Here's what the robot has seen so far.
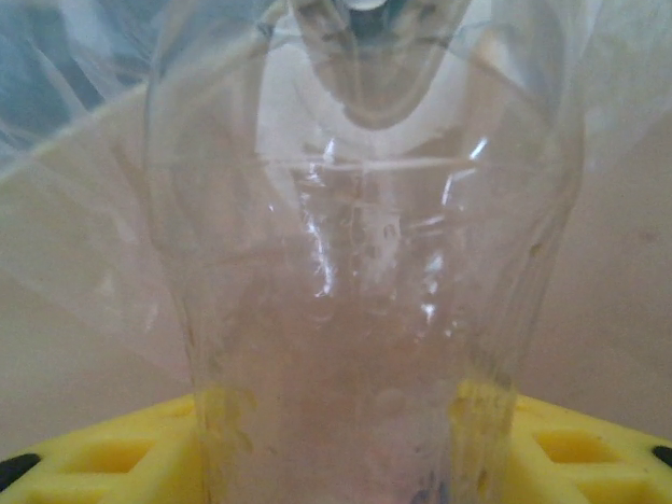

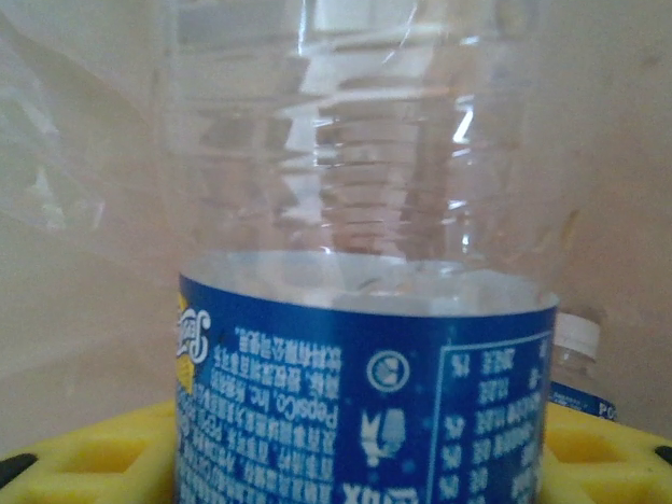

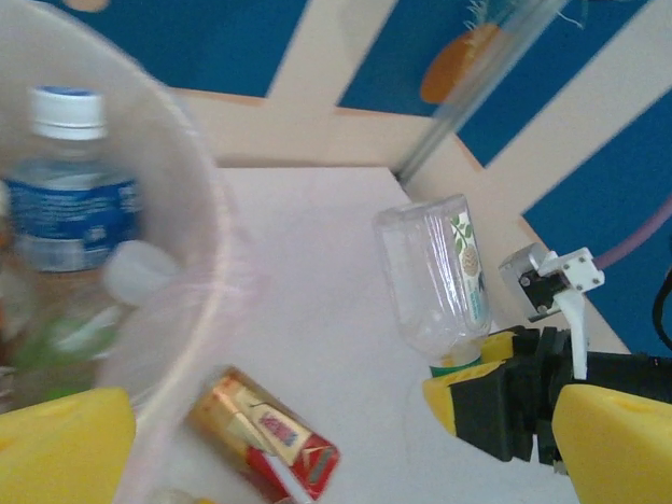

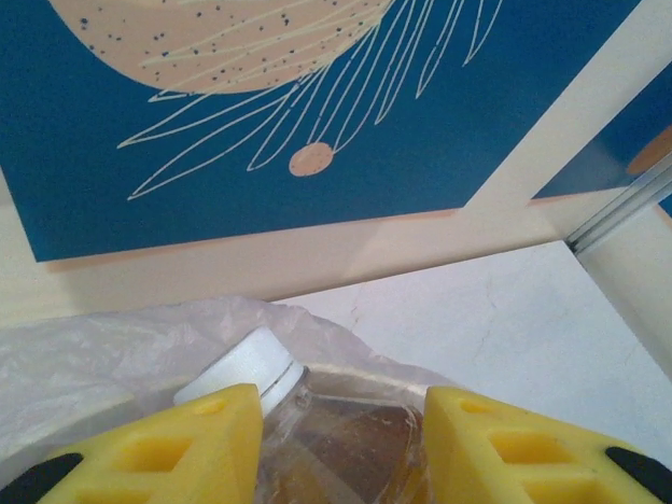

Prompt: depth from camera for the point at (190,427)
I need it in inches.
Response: 2.9 inches

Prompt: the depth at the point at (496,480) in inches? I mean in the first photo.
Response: 2.7 inches

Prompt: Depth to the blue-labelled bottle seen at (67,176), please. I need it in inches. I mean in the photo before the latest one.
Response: 8.5 inches

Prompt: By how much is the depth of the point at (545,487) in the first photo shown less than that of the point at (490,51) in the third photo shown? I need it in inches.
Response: 26.4 inches

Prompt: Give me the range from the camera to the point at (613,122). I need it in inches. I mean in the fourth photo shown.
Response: 18.2 inches

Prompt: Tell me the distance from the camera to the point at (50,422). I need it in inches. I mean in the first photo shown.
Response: 4.4 inches

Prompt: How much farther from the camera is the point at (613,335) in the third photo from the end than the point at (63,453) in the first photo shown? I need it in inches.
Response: 7.9 inches

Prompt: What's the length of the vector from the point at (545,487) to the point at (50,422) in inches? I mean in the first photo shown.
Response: 4.7 inches

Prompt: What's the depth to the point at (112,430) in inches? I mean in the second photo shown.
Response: 2.8 inches

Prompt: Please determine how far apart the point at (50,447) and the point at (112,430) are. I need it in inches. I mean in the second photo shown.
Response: 0.4 inches

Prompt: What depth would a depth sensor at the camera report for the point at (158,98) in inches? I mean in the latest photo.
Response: 9.0 inches

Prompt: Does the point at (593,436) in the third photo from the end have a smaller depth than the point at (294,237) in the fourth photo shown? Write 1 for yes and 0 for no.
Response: 1

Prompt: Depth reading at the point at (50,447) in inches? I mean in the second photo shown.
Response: 2.6 inches

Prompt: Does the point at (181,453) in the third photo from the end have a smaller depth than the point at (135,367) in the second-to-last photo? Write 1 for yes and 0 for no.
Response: 1

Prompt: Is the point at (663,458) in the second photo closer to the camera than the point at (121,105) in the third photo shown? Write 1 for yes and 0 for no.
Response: 1

